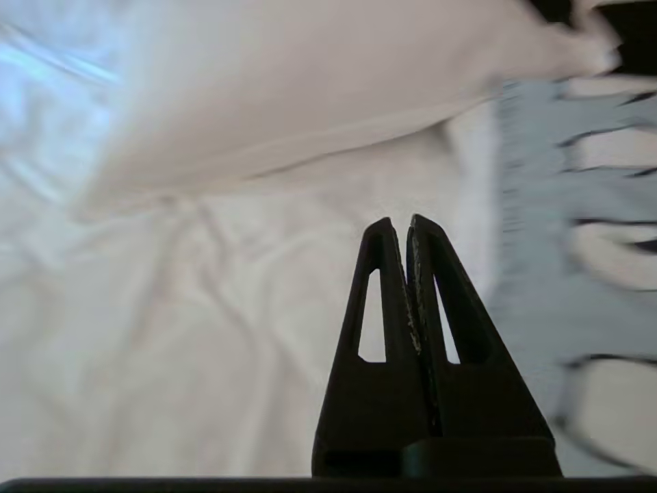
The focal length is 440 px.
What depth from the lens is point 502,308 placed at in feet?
1.048

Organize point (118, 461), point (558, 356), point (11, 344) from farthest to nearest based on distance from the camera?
point (11, 344) > point (118, 461) > point (558, 356)

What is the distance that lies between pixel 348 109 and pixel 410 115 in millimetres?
98

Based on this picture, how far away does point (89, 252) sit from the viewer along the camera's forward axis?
60.8cm

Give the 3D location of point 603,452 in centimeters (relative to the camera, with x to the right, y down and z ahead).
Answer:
(14.3, 10.7, 21.4)

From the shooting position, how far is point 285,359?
1.612 ft

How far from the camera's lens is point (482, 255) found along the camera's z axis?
0.472 meters

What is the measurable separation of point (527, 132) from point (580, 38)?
37.2 cm

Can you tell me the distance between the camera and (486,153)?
23.44 inches

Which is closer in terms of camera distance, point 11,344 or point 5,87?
point 11,344

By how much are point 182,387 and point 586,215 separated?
1.378 ft

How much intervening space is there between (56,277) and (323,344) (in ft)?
1.156

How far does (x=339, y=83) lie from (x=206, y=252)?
0.984ft

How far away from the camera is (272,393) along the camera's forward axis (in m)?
0.466

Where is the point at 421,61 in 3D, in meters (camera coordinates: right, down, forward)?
(0.137, -0.271, 0.636)

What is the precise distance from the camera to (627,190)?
12.34 inches

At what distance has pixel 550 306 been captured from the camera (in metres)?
0.285

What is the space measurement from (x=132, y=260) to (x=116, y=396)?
18.5 centimetres

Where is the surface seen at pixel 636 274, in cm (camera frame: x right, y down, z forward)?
(20.1, 1.9, 26.7)

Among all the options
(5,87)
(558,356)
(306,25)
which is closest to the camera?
(558,356)

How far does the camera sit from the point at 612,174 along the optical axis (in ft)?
1.080

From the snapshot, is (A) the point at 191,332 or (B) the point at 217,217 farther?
(B) the point at 217,217
